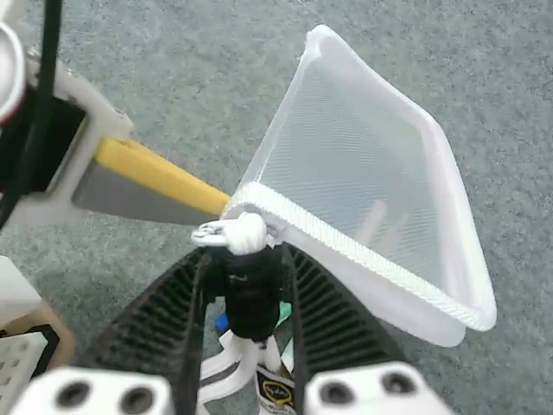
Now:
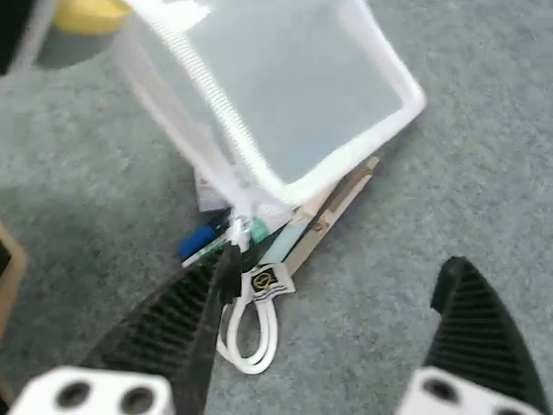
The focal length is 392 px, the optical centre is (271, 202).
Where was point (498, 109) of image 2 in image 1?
[532, 153]
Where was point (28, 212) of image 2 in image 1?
[74, 295]
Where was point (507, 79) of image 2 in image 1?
[539, 121]
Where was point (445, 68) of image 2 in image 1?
[471, 117]
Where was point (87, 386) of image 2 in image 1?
on the gripper
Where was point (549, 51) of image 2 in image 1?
out of view
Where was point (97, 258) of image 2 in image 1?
hidden
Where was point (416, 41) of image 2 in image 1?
[438, 92]
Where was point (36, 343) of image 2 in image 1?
out of view
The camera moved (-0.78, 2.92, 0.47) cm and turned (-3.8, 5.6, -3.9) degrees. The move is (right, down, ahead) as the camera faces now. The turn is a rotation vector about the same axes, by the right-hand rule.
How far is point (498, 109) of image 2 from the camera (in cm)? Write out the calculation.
Match in image 1: (532, 153)
Lens distortion: small
Corrected for the turn = (532, 153) rotated by (3.8, -5.6, 3.9) degrees = (485, 146)
Parallax in y = 146 − 109 = 37 px
Pixels from centre = 146 − 202 = -56 px
Depth = (focal length × move down − pixels from centre × move ahead) ÷ parallax = (392 × 2.92 − (-56) × 0.47) ÷ 37 = (1144.64 − (-26.32)) ÷ 37 = 1170.96 ÷ 37 = 31.6 cm
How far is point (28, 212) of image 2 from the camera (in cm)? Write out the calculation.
Match in image 1: (74, 295)
Lens distortion: small
Corrected for the turn = (74, 295) rotated by (3.8, -5.6, 3.9) degrees = (21, 257)
Parallax in y = 257 − 212 = 45 px
Pixels from centre = 257 − 202 = 55 px
Depth = (focal length × move down − pixels from centre × move ahead) ÷ parallax = (392 × 2.92 − 55 × 0.47) ÷ 45 = (1144.64 − 25.85) ÷ 45 = 1118.79 ÷ 45 = 24.9 cm
